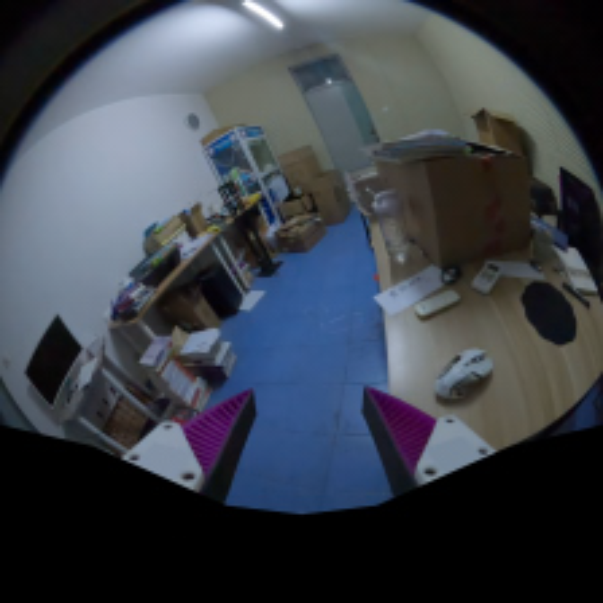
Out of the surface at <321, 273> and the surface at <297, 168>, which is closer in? surface at <321, 273>
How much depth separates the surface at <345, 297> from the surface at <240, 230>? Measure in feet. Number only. 2.4
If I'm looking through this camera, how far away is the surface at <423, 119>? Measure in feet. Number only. 7.8
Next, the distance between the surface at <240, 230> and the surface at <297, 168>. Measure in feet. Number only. 4.1
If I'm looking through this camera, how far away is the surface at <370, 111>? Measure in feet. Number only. 8.5
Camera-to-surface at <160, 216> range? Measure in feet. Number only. 6.8
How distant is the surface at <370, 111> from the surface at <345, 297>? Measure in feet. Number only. 10.0
